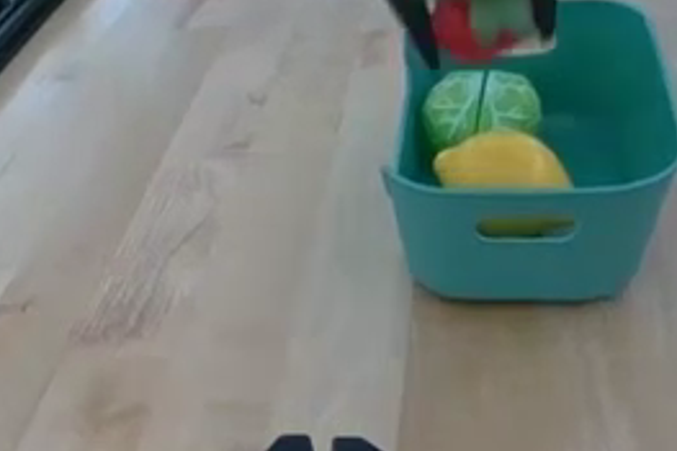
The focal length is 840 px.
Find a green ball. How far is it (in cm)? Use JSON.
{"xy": [477, 106], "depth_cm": 37.3}
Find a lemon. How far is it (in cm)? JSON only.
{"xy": [503, 163], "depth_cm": 33.4}
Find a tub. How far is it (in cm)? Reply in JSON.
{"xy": [539, 253], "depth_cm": 30.3}
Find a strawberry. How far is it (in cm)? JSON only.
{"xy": [469, 32], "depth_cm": 26.8}
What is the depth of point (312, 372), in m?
0.32
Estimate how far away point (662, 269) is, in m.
0.33
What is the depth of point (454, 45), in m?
0.27
